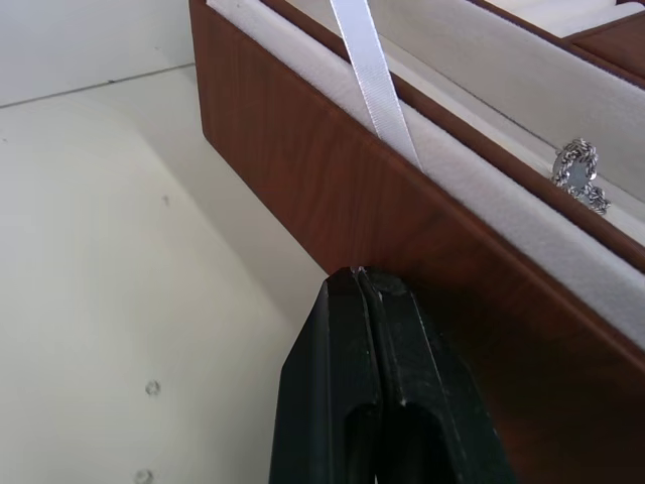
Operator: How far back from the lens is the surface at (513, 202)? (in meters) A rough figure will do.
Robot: 0.07 m
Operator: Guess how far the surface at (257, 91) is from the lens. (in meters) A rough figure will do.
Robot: 0.11 m
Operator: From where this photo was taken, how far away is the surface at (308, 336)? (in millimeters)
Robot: 68 mm
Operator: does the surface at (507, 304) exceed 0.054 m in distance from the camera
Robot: yes
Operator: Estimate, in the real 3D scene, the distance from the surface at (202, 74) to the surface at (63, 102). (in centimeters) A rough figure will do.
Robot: 7 cm
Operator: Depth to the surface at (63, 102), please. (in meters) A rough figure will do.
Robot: 0.16 m
